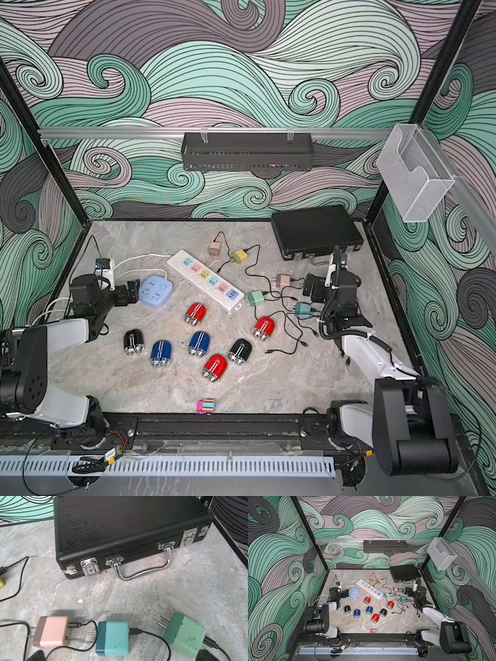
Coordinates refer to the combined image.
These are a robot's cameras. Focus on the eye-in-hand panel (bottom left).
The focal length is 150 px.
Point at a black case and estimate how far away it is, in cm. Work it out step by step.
Pixel: (129, 526)
Edge pixels: (55, 547), (208, 509)
Size in pixels = sqrt((208 - 55)^2 + (547 - 509)^2) = 158 px
Real size: about 29.8 cm
Depth = focal length * real size / size in pixels = 150 * 29.8 / 158 = 28.3 cm
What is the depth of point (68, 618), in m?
0.24
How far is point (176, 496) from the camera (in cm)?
32.5
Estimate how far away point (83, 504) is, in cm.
33.4
